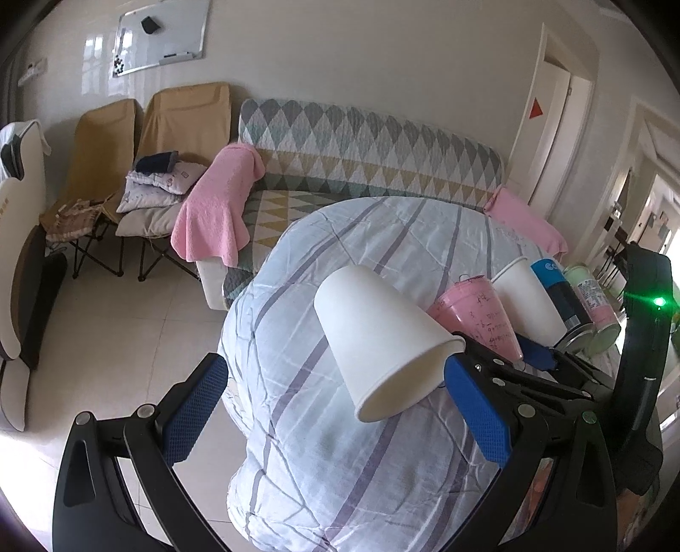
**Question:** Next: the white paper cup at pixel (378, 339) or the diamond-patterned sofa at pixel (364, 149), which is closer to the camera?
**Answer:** The white paper cup.

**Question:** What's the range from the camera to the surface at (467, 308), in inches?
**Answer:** 6.1 inches.

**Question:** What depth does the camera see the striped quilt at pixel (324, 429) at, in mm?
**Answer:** 138 millimetres.

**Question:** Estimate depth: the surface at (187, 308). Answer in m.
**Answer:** 1.013 metres.

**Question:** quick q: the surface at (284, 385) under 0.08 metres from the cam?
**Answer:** No.

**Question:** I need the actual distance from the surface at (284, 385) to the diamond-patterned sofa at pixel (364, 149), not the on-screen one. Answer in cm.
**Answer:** 121.5 centimetres.

